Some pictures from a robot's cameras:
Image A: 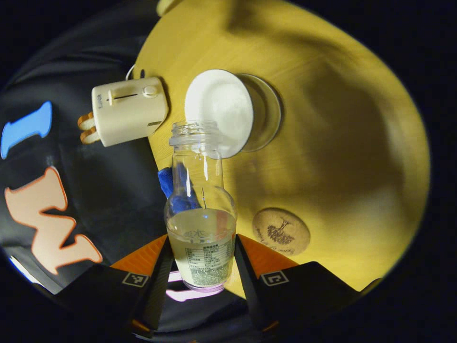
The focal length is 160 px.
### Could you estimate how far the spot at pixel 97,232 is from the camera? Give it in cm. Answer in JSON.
{"value_cm": 29.9}

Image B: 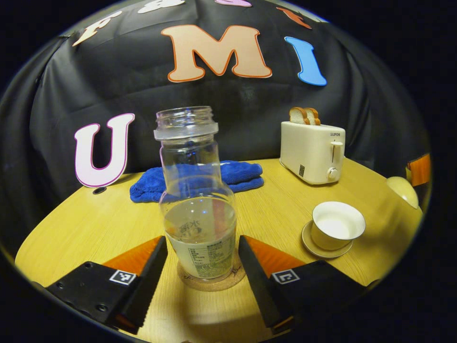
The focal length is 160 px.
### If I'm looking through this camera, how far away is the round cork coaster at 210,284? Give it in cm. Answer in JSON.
{"value_cm": 12.4}

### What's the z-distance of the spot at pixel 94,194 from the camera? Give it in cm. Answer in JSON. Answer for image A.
{"value_cm": 31.9}

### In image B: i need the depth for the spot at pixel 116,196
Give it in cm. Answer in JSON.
{"value_cm": 33.1}

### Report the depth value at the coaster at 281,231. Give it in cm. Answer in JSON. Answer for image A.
{"value_cm": 18.5}

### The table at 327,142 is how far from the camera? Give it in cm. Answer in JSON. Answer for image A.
{"value_cm": 11.2}

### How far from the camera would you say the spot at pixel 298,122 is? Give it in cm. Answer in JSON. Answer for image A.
{"value_cm": 12.5}

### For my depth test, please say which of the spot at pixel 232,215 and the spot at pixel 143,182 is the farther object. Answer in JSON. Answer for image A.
{"value": "spot at pixel 143,182"}

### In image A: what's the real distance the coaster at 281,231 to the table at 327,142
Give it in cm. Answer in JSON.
{"value_cm": 14.0}

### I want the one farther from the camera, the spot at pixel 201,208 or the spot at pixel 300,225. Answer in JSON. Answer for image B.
{"value": "spot at pixel 300,225"}

